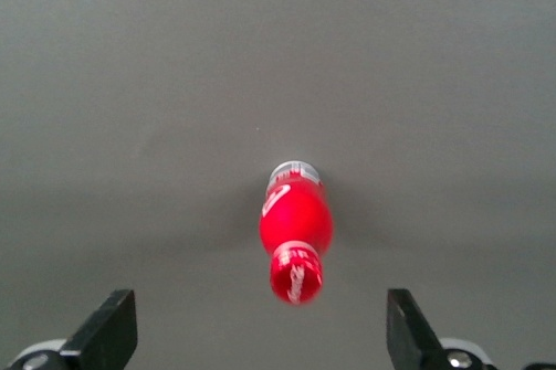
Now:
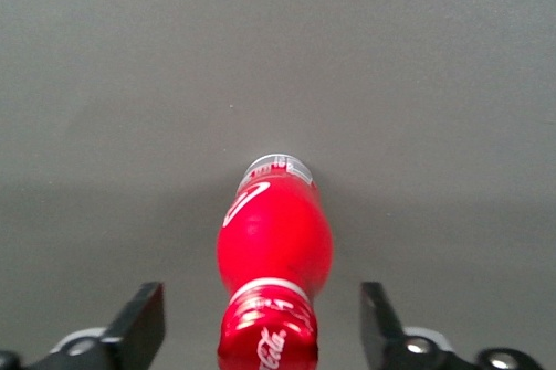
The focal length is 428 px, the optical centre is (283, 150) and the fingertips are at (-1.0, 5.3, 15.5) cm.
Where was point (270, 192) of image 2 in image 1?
[290, 193]
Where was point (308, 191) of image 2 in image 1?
[319, 188]
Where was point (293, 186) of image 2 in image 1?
[306, 187]
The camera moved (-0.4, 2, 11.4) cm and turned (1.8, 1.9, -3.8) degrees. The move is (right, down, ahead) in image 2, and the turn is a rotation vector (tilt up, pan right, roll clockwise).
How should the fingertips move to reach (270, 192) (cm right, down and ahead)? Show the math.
Match in image 1: (290, 193)
Lens distortion: small, but the point shifts too little to triangulate reliably
Depth by eye ≈ 19.4 cm
Right of the camera = (x - centre x) * depth / focal length = (270 - 283) * 19.4 / 428 = -0.6 cm
Down from the camera = (y - centre y) * depth / focal length = (192 - 150) * 19.4 / 428 = 1.9 cm
Offset = (right, down, depth) - fingertips = (-0.6, 1.9, 19.4) - (-1.0, 5.3, 15.5) = (0.4, -3.4, 3.9) cm
Would the fingertips close on that exact spot? no
